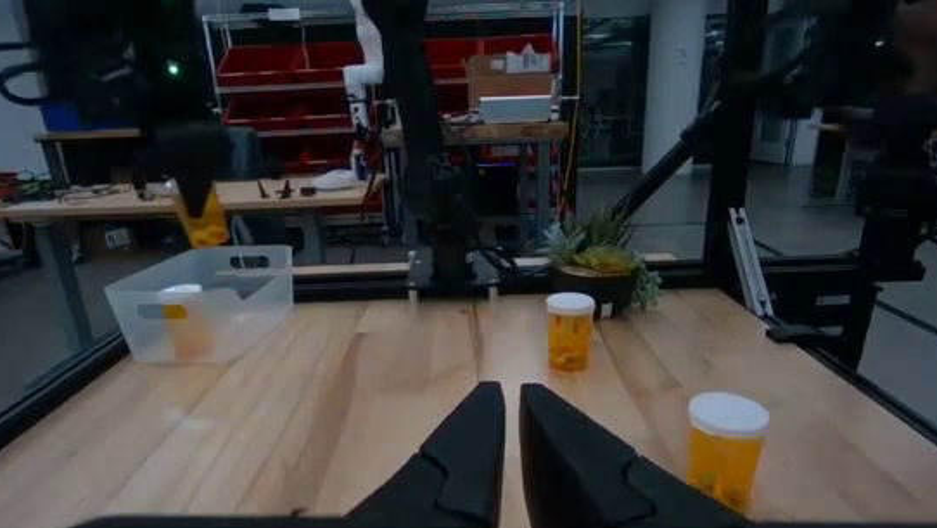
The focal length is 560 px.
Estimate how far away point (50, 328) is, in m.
2.79
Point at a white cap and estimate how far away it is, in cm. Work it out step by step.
Position in the image: (728, 416)
Edge pixels: (688, 410), (768, 420)
Apparent size = √((768 − 688)² + (420 − 410)²) = 81 px
True size ≈ 4.6 cm
Distance = focal length × true size / apparent size = 560 × 4.6 / 81 = 31.8 cm
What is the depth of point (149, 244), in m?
3.59
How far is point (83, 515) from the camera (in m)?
0.37
